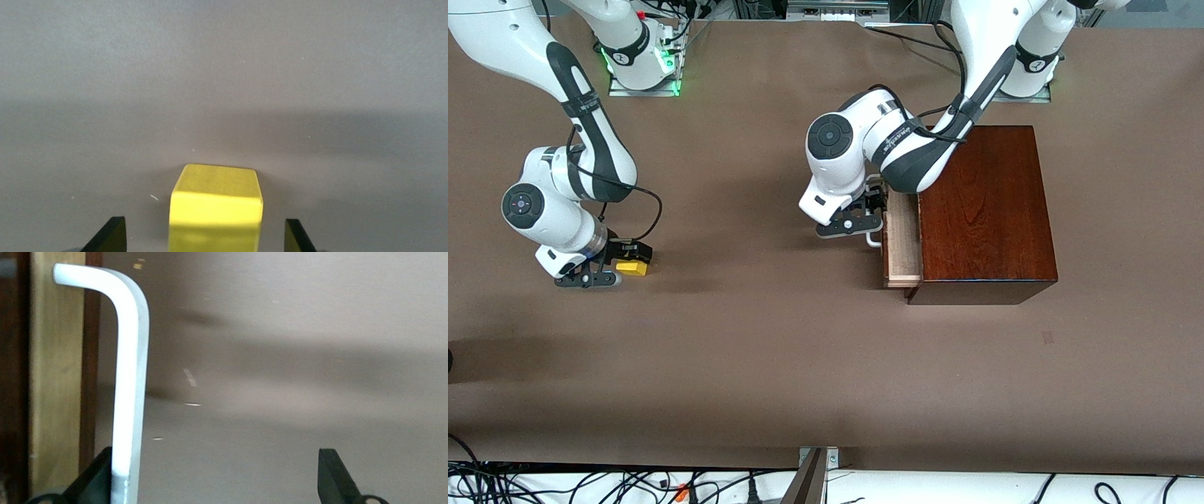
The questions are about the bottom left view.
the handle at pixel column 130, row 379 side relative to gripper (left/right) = left
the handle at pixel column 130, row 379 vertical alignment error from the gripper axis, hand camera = up: 0.048 metres
